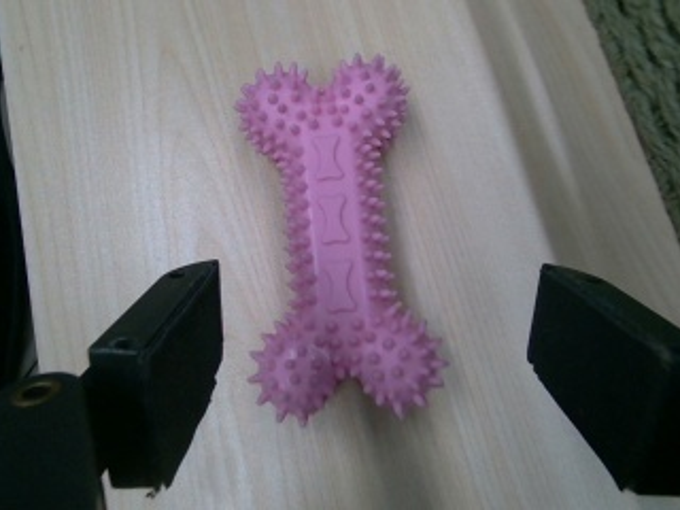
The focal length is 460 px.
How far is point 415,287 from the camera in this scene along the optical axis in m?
0.164

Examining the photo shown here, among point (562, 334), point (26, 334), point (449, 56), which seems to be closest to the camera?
point (562, 334)

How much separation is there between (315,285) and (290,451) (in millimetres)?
60

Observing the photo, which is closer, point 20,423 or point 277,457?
point 20,423

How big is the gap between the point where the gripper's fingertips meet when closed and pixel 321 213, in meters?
0.038

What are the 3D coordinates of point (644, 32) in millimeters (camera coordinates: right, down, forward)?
(103, -75, 157)

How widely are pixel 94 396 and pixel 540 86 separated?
0.590 feet

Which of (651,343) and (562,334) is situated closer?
(651,343)

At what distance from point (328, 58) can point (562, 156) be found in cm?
9.7

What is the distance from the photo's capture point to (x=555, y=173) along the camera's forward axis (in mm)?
170

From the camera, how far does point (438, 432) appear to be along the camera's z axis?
0.505 ft

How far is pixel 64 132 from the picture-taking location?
18.3cm

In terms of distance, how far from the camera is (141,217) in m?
0.174

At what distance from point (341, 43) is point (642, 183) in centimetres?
12.5

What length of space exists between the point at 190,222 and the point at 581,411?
140mm

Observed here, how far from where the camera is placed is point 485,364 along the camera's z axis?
0.158 m

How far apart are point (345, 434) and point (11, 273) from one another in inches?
8.25

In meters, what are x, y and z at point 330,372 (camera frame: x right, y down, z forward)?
(-0.003, 0.034, 0.133)

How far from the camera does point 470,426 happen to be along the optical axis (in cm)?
15.4

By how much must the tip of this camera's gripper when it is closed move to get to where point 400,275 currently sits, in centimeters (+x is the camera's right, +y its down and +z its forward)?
(1.5, 0.1, 5.3)

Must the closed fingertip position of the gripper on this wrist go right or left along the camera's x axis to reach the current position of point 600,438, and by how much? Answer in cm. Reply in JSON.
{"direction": "right", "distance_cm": 3.7}

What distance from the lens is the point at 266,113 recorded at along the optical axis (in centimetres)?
15.3

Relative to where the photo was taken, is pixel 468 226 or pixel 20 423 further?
pixel 468 226

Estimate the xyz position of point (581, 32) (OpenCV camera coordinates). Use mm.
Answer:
(94, -87, 181)

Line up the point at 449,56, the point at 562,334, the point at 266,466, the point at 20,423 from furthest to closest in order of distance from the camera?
the point at 449,56 → the point at 266,466 → the point at 562,334 → the point at 20,423

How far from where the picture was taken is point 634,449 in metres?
0.070

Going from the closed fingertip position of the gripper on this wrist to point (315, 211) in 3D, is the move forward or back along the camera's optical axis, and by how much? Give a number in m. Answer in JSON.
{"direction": "forward", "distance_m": 0.031}
